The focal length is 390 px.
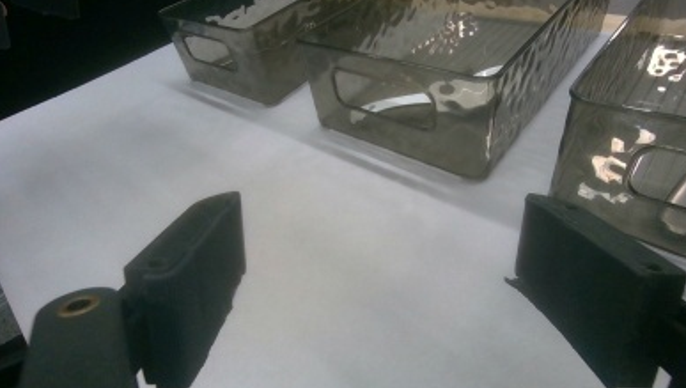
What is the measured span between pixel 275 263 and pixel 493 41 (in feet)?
1.031

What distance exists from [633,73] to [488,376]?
28.5 centimetres

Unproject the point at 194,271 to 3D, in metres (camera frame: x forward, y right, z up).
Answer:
(0.072, -0.028, -0.015)

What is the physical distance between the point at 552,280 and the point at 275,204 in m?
0.209

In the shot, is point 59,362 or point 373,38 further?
point 373,38

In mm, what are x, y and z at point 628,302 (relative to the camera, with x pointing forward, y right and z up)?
(67, 50, -19)

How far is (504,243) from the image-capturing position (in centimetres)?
21.8

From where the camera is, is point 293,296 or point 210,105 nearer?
point 293,296

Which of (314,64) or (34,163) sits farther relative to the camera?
(34,163)

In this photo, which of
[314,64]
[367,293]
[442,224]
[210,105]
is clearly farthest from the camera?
[210,105]

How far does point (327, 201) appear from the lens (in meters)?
0.266

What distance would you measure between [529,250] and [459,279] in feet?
0.397

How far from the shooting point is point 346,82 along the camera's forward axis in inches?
10.76

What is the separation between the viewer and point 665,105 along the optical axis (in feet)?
0.909

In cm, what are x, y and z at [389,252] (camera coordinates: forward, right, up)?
(22.7, 2.7, -3.4)

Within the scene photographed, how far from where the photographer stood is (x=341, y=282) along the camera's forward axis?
0.218 meters

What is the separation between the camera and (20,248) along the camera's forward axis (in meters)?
0.283

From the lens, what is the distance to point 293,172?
0.294 metres

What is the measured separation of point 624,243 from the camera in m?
0.073

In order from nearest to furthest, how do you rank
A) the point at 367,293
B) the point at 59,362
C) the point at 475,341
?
the point at 59,362, the point at 475,341, the point at 367,293

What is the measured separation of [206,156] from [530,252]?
0.953 feet

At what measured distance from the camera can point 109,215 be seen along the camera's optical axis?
0.964 feet

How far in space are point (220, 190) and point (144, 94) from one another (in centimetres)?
22.2
